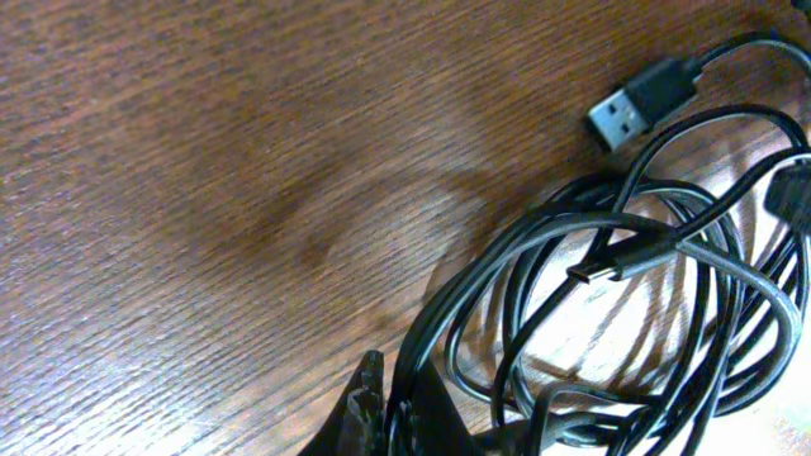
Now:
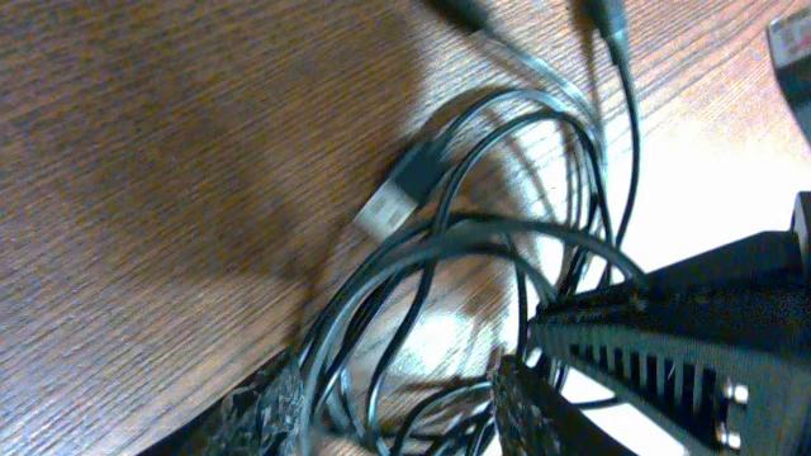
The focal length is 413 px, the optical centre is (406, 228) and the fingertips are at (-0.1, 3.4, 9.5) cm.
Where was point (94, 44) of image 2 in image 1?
[200, 25]
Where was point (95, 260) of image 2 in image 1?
[184, 252]
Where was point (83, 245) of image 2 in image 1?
[173, 235]
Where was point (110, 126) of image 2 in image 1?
[208, 113]
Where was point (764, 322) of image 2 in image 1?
out of view
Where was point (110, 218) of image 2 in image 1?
[201, 210]
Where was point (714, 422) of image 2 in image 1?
out of view
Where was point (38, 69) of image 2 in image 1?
[145, 50]
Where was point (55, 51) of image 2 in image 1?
[162, 32]
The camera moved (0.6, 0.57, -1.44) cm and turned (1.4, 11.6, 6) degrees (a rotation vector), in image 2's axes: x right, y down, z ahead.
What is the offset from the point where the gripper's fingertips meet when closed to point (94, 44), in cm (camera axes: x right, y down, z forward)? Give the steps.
Same point in image 1: (200, 25)
Lens distortion: small
Without the rotation = (200, 25) rotated by (-1.4, -11.6, -6) degrees = (62, 40)
Parallax in x = 62 − 94 = -32 px
Pixels from centre = 62 − 406 = -344 px
Depth = (focal length × move right − pixels from centre × move ahead) ÷ parallax = (413 × 0.6 − (-344) × (-1.44)) ÷ (-32) = (247.8 − 495.36) ÷ (-32) = -247.56 ÷ (-32) = 7.7 cm
Right of the camera = (x − centre x) × depth ÷ focal length = (94 − 406) × 7.7 ÷ 413 = -5.8 cm
Down from the camera = (y − centre y) × depth ÷ focal length = (44 − 228) × 7.7 ÷ 413 = -3.4 cm
Offset = (right, down, depth) − fingertips = (-5.8, -3.4, 7.7) − (-0.1, 3.4, 9.5) = (-5.7, -6.8, -1.8) cm
If I closed now, would that point be between the fingertips? no
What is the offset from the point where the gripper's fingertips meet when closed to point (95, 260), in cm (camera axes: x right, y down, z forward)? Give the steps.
Same point in image 1: (184, 252)
Lens distortion: small
Without the rotation = (184, 252) rotated by (-1.4, -11.6, -6) degrees = (66, 298)
Parallax in y = 298 − 260 = 38 px
Pixels from centre = 298 − 228 = 70 px
Depth = (focal length × move down − pixels from centre × move ahead) ÷ parallax = (413 × 0.57 − 70 × (-1.44)) ÷ 38 = (235.41 − (-100.8)) ÷ 38 = 336.21 ÷ 38 = 8.8 cm
Right of the camera = (x − centre x) × depth ÷ focal length = (95 − 406) × 8.8 ÷ 413 = -6.6 cm
Down from the camera = (y − centre y) × depth ÷ focal length = (260 − 228) × 8.8 ÷ 413 = 0.7 cm
Offset = (right, down, depth) − fingertips = (-6.6, 0.7, 8.8) − (-0.1, 3.4, 9.5) = (-6.5, -2.7, -0.7) cm
If I closed now, would that point be between the fingertips? no
